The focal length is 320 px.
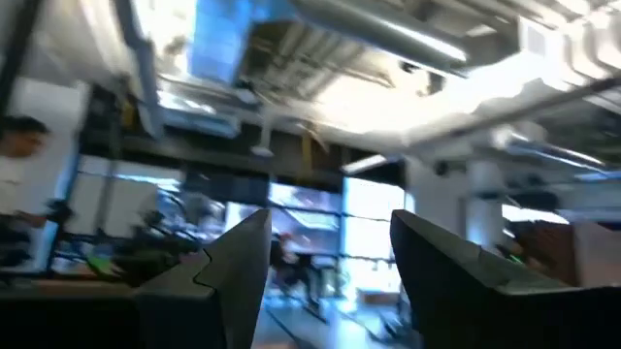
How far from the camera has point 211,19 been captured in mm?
2577

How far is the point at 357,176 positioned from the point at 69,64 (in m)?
3.862

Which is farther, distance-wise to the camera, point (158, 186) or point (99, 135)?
point (158, 186)

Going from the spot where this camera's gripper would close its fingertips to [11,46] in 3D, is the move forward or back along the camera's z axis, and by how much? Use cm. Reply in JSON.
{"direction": "forward", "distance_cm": 186.8}

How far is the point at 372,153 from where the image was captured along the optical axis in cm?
503.9

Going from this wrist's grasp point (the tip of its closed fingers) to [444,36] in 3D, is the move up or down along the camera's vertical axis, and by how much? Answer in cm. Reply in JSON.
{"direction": "up", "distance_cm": 107.2}

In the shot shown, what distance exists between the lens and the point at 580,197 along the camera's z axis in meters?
4.264

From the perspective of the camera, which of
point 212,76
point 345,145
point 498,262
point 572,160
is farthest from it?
point 345,145

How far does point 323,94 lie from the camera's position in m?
3.774

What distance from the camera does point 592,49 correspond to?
2194 millimetres

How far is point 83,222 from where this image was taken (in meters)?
3.624

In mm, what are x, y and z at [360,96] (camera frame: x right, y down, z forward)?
(601, -941, 3739)

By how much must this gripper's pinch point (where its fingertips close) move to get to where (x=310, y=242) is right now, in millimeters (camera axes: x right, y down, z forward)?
(-2, 961, 4387)

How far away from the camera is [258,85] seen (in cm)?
372.4

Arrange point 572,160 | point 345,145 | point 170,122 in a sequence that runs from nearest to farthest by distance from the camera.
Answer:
point 572,160 < point 170,122 < point 345,145

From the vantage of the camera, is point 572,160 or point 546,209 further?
point 546,209

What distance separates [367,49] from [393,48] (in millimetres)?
689

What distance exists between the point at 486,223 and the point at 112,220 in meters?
5.165

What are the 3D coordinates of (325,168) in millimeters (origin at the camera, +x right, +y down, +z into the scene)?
(237, -105, 4900)

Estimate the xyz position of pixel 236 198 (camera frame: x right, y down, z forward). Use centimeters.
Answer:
(-106.0, 33.4, 446.4)

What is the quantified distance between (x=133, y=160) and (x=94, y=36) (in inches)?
68.30

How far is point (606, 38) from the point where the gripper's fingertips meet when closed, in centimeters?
300.8

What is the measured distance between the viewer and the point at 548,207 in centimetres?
439.7

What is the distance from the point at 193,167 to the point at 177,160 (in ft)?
0.806

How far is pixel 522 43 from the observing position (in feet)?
7.393

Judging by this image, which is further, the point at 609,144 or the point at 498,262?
the point at 609,144

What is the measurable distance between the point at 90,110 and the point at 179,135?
3.643 feet
